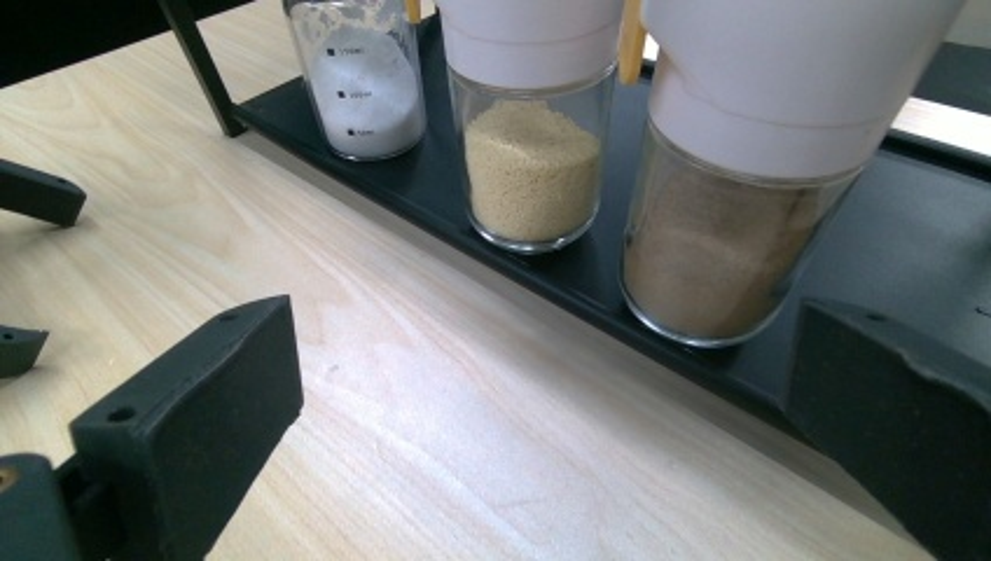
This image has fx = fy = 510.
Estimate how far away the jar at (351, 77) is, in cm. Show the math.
Physical span: about 5.5 cm
Edges: (305, 83), (418, 69)
Span in the image = sqrt((418 - 305)^2 + (83 - 69)^2) = 114 px
Depth = focal length * physical span / span in the image = 510 * 5.5 / 114 = 24.6 cm
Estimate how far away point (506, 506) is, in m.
0.15
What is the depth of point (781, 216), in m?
0.14
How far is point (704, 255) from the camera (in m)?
0.15
